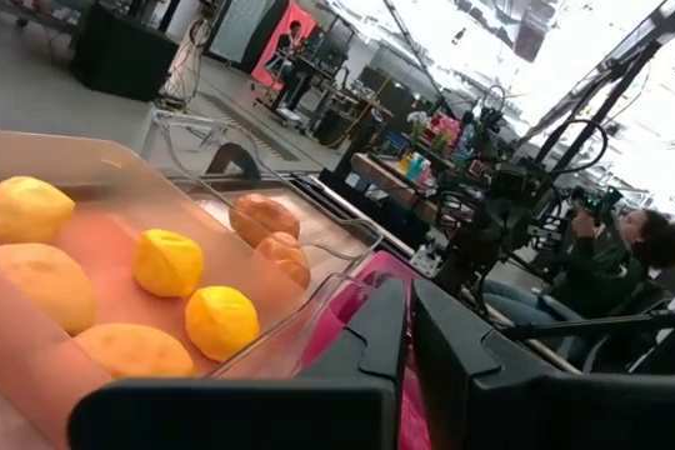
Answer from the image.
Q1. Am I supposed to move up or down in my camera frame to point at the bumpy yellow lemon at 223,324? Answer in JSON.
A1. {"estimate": "down"}

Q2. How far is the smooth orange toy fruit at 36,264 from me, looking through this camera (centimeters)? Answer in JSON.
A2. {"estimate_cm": 23}

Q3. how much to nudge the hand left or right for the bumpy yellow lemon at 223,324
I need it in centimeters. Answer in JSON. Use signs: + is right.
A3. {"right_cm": -12}

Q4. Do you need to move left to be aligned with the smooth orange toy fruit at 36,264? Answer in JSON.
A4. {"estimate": true}

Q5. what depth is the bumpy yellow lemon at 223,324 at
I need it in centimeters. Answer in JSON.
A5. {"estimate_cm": 30}

